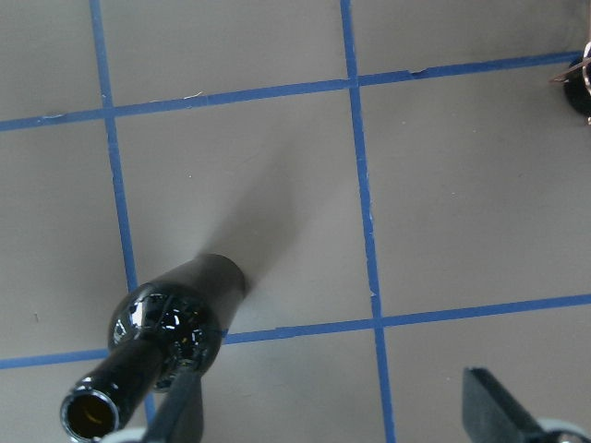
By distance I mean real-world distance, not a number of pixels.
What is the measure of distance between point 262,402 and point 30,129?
35.8 cm

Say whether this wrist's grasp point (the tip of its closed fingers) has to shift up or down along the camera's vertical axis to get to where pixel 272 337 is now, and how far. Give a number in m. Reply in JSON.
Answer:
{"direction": "down", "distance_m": 0.059}

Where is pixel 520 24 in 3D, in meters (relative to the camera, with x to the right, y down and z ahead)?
(0.210, -0.186, 0.406)

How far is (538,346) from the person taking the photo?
425 mm

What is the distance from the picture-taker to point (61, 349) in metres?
0.43

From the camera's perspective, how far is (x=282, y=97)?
41.4 cm

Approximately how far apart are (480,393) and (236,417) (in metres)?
0.36

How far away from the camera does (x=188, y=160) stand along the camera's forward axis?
419 mm

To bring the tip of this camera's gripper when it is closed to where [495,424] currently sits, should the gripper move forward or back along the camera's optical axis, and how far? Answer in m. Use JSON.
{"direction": "back", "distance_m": 0.038}

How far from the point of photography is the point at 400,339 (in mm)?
427

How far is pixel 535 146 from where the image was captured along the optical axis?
1.355ft

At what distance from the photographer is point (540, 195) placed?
0.42 meters

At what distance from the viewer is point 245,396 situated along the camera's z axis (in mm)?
434

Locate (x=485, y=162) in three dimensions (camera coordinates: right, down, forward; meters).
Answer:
(0.179, -0.054, 0.415)

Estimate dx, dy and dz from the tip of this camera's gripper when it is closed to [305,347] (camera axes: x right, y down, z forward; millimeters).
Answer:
(-7, 70, 270)

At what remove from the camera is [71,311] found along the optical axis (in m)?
0.43

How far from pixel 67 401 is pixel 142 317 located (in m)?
0.08

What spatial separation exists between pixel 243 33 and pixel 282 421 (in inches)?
15.26

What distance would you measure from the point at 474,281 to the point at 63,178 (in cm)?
42.0

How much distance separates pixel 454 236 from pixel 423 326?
0.10 metres

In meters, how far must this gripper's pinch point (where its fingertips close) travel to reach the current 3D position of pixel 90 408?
0.11

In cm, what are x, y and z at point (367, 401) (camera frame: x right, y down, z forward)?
(6.7, 18.6, 43.2)
